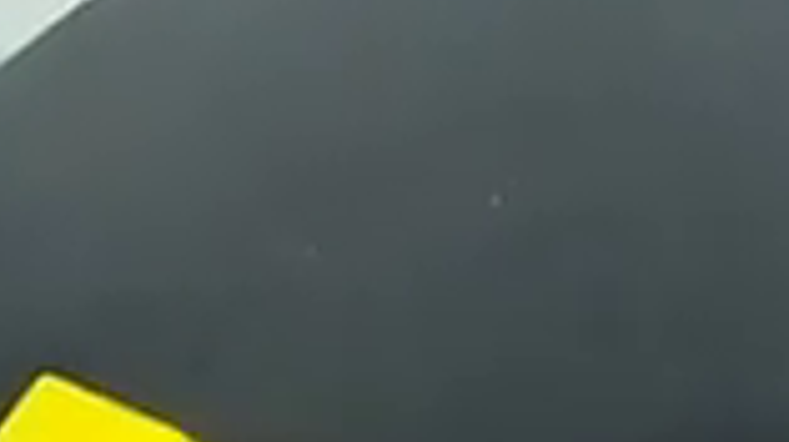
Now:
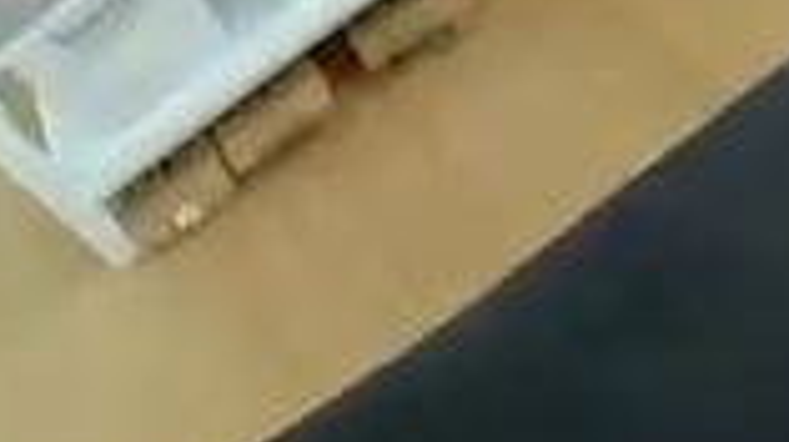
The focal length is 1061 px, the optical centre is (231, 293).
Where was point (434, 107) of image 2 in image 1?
hidden
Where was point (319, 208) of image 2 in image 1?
hidden
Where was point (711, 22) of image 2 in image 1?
hidden
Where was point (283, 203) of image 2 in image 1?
hidden
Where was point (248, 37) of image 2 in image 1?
out of view
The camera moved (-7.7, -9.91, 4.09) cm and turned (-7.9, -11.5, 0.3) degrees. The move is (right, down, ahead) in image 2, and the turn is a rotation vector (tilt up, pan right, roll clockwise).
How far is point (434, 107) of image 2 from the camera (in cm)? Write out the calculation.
In image 1: hidden, so can't triangulate
Estimated depth ~ 136.9 cm
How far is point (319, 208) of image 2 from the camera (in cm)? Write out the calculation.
In image 1: hidden, so can't triangulate
Estimated depth ~ 138.6 cm
